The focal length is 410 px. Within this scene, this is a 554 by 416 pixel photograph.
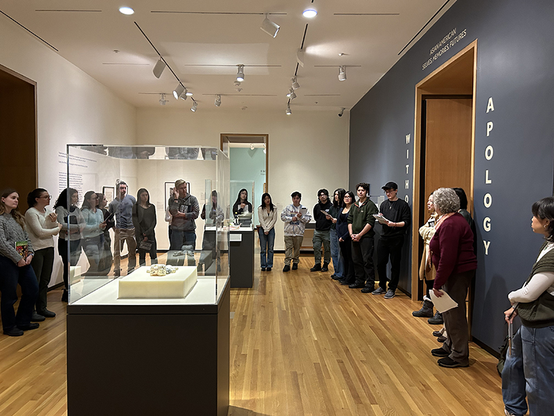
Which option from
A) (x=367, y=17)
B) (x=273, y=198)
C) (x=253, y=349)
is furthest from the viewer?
(x=273, y=198)

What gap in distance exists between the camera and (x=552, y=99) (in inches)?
109

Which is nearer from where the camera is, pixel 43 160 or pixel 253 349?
pixel 253 349

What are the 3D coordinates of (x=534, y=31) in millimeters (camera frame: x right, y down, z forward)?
(1839, -1256, 2955)

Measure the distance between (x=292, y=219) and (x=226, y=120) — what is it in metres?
3.61

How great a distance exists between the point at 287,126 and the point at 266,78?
9.90 ft

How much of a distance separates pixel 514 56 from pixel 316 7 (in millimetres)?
2086

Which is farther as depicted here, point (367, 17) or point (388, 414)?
point (367, 17)

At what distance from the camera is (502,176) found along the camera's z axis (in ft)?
11.1

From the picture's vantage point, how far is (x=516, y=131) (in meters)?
3.16

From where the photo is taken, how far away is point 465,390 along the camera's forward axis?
298 cm

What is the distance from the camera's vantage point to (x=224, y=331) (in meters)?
2.31

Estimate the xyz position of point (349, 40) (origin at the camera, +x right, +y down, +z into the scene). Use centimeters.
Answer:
(93, -216, 536)

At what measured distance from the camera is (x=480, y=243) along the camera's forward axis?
3.77m

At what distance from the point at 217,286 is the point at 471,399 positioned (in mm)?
2027

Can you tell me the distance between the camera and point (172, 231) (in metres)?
2.08

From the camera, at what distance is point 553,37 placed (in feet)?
8.99

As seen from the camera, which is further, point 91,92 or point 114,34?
point 91,92

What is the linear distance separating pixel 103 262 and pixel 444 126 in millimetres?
4645

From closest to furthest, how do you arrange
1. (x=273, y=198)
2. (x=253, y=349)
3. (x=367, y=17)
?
1. (x=253, y=349)
2. (x=367, y=17)
3. (x=273, y=198)

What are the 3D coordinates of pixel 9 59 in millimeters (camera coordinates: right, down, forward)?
(-3205, -1771, 4965)

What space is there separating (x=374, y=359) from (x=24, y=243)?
11.6 feet

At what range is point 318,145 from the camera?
10258mm
